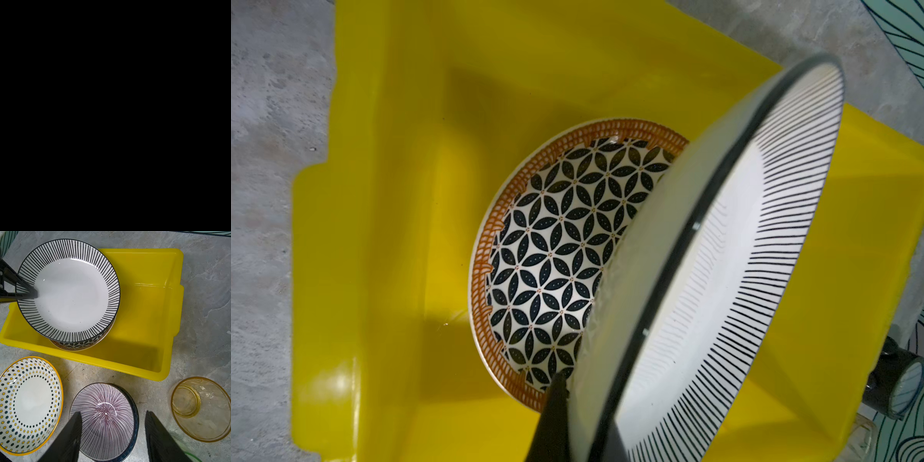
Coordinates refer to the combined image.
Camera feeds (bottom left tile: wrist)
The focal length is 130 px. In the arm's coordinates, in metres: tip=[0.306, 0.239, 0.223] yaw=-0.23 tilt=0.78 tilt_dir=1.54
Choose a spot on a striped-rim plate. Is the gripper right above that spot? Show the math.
Striped-rim plate: pixel (68, 291)
Spot straight below the gripper: (127, 401)
Offset right in the image ~ -0.120 m
Offset up in the image ~ 0.213 m
Image right, in the arm's axes = (cos(yaw), sin(yaw)) = (cos(-0.23), sin(-0.23)) = (0.974, -0.228)
Image up, in the arm's axes = (-sin(yaw), cos(yaw)) = (0.228, 0.974)
Move = offset right * image right + offset up * image up = -0.120 * (0.974, -0.228) + 0.213 * (0.228, 0.974) = (-0.068, 0.235) m
Target = tip + move = (0.306, 0.239) + (-0.068, 0.235) = (0.238, 0.474) m
Length of the move = sqrt((-0.068)**2 + 0.235**2) = 0.245 m
Lined up (within 0.02 m)? 0.245 >= 0.02, so no
